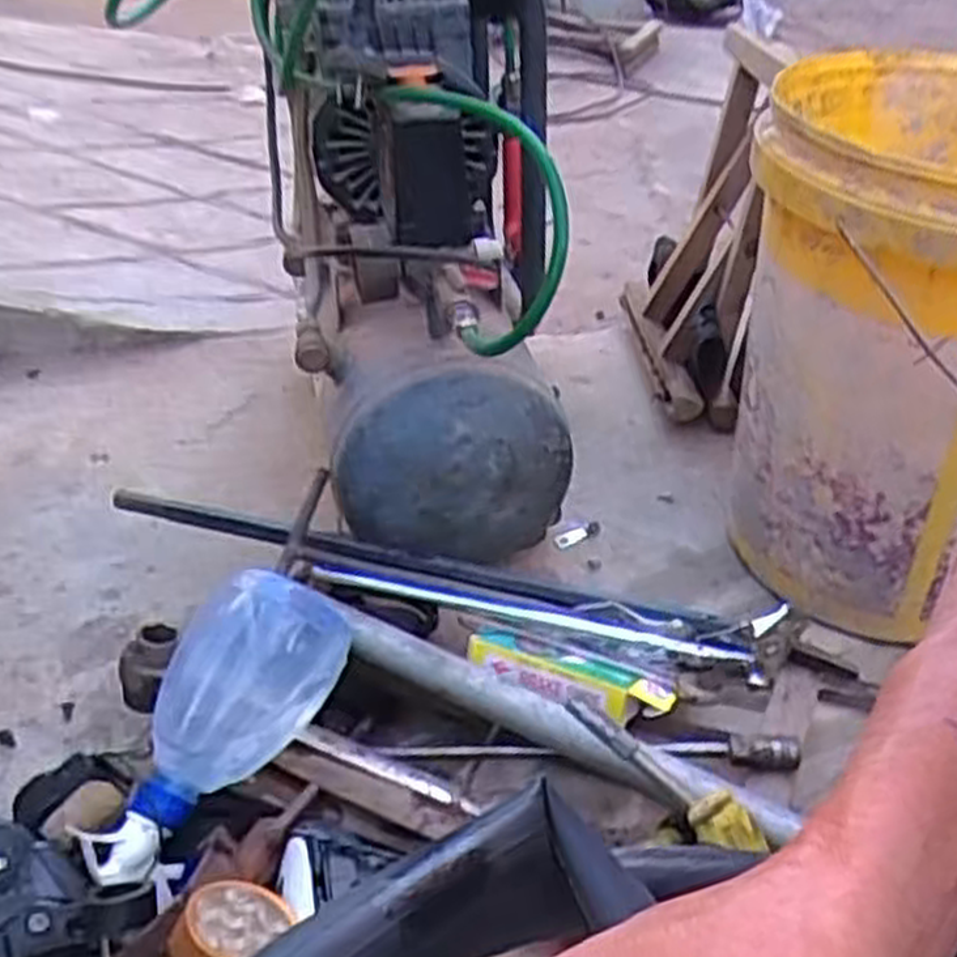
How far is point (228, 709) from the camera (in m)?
0.560
